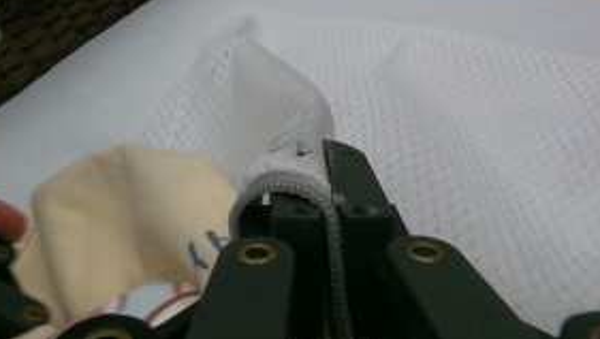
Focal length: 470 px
> Which lies at the greater depth: the cream cloth at column 124, row 210 or the spot at column 449, row 303?
The cream cloth at column 124, row 210
> how far away is the spot at column 445, row 82 from the camera in this shot
(Unit: inches)
10.7 inches
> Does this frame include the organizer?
Nope
> What's the depth to the spot at column 332, row 269? (Unit: inches)
3.2 inches
